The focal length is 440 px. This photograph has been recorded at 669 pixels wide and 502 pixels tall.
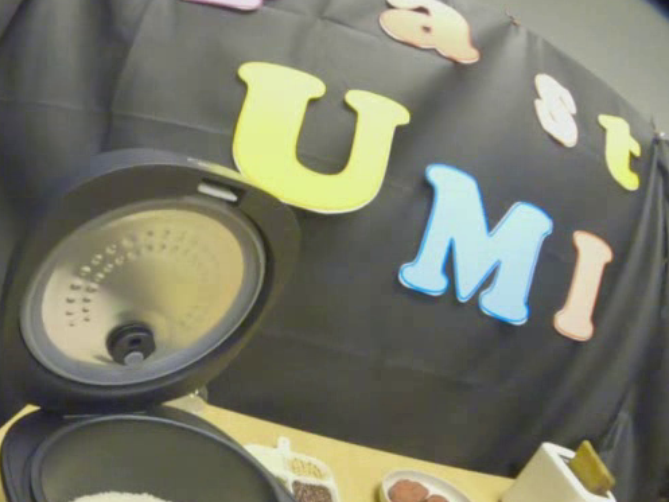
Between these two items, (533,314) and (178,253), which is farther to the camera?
(533,314)

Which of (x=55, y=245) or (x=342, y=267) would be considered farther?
(x=342, y=267)

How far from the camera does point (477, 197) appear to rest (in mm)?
928

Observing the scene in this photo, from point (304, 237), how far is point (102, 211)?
57.4 cm

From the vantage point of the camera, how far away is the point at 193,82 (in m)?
0.77

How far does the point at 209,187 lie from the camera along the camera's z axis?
28.4 cm

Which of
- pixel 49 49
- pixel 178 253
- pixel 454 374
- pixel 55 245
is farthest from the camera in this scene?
pixel 454 374

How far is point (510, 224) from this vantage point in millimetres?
950

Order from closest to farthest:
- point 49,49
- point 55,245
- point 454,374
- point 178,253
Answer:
point 55,245 → point 178,253 → point 49,49 → point 454,374

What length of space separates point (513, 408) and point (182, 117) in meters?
1.06

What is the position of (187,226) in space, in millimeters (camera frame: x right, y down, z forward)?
(-105, -22, 303)

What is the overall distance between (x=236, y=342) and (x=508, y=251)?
2.494 ft

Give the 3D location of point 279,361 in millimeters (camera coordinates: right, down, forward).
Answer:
(-103, 241, 802)

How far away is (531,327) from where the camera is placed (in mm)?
986

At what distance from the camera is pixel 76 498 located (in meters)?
0.27

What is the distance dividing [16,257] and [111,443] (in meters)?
0.22

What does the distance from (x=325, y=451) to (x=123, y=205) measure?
2.227 ft

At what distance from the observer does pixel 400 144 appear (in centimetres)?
88.2

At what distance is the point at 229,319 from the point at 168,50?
695 millimetres

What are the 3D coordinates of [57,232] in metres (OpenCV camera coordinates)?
(-0.168, -0.021, 0.229)

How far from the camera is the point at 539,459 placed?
2.281 ft

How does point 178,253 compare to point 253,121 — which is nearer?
point 178,253

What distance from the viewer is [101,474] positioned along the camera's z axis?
29.9 cm
